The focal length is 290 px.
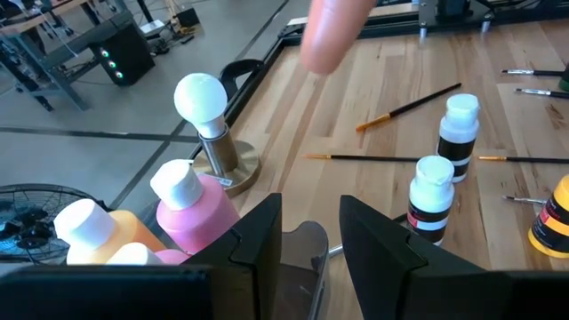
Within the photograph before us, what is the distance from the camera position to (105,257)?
0.620ft

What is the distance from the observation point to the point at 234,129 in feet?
1.67

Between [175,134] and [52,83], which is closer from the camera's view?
[175,134]

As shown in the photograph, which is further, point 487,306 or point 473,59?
point 473,59

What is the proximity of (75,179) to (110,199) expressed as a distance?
1.684 feet

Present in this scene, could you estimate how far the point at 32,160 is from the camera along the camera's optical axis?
7.949 feet

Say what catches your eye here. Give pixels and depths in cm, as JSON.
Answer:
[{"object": "pink bottle", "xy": [192, 213], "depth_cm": 19.5}]

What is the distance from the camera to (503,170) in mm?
319

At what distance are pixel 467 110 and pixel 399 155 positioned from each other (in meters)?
0.12

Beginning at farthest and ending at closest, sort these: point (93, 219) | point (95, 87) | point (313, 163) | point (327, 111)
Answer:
point (95, 87) > point (327, 111) > point (313, 163) > point (93, 219)

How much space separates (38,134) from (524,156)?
3.63 m

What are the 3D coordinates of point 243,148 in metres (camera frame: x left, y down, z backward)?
(0.063, -0.021, -0.424)

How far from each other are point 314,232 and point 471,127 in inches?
7.13

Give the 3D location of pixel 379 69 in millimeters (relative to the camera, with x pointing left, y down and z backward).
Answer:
(-172, -172, -532)

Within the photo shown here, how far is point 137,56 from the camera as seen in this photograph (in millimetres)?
3140

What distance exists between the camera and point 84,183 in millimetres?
1995

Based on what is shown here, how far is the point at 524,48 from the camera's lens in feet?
1.54

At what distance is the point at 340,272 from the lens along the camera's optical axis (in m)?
0.28
